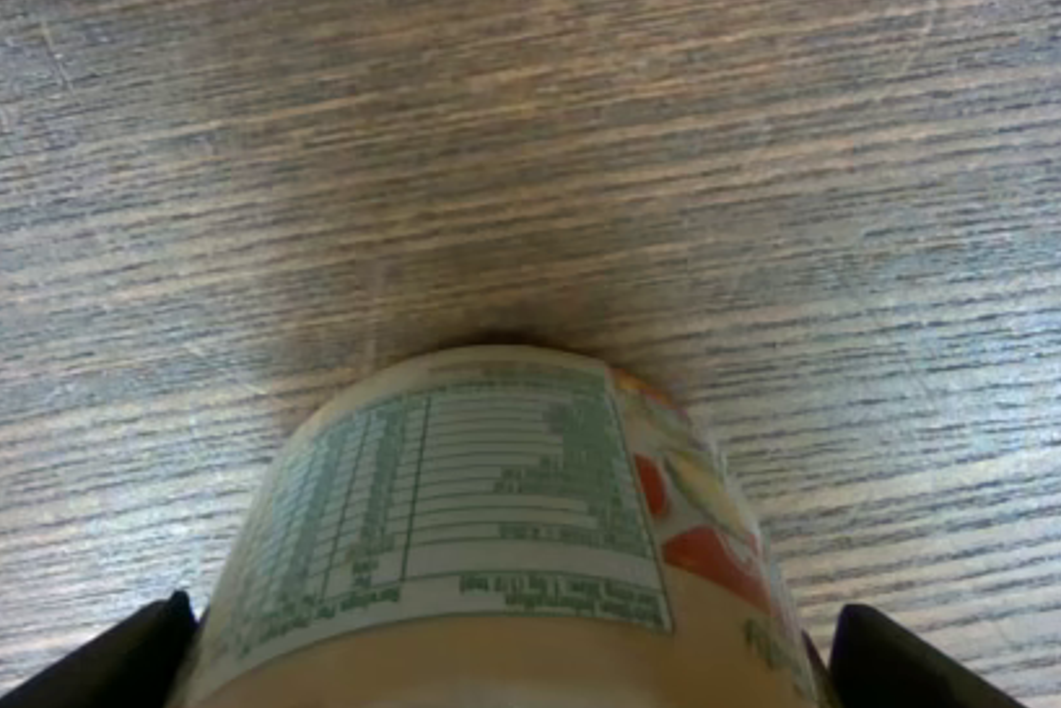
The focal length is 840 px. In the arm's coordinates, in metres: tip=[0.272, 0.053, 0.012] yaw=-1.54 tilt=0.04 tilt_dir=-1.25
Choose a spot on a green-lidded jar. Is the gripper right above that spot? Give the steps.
Green-lidded jar: pixel (470, 519)
Spot straight below the gripper: (505, 510)
Gap right in the picture ≈ -0.003 m
Gap up in the picture ≈ 0.025 m
Picture right, in the arm's axes = (cos(yaw), sin(yaw)) = (cos(-1.54), sin(-1.54)) = (0.031, -1.000)
Picture up, in the arm's axes = (-sin(yaw), cos(yaw)) = (1.000, 0.031)
Move = gap right × picture right + gap up × picture up = -0.003 × (0.031, -1.000) + 0.025 × (1.000, 0.031) = (0.025, 0.004) m
New position = tip + move = (0.272, 0.053) + (0.025, 0.004) = (0.297, 0.057) m
Length of the move = √(0.025² + 0.004²) = 0.025 m
Lined up (within 0.02 m)? 0.025 ≥ 0.02, so no
